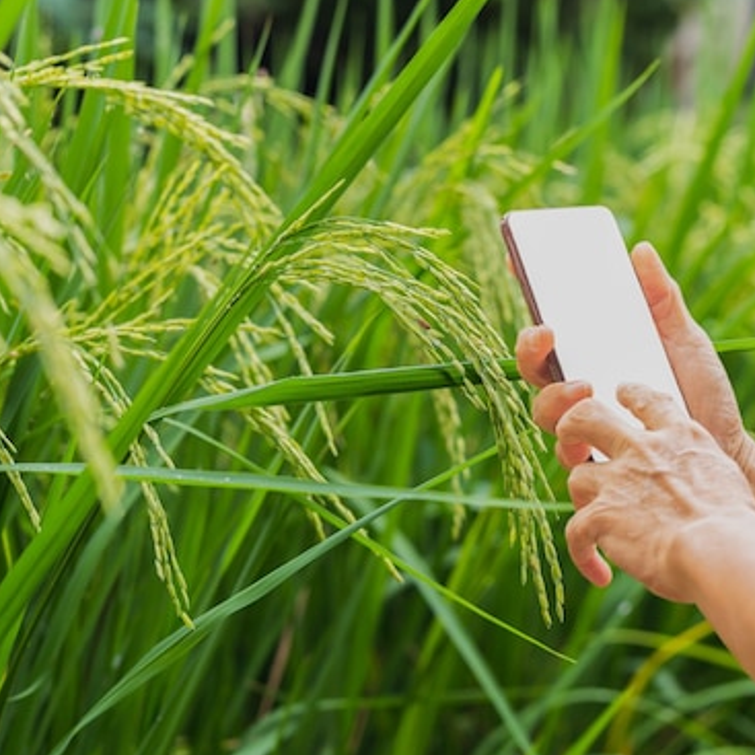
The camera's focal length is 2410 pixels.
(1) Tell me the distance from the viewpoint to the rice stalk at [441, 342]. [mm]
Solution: 1232
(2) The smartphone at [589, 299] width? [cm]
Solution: 6.2
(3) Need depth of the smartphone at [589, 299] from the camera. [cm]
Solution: 134.2
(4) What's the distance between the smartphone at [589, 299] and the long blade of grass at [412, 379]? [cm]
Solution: 13.7
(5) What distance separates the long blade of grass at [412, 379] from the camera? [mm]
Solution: 1258
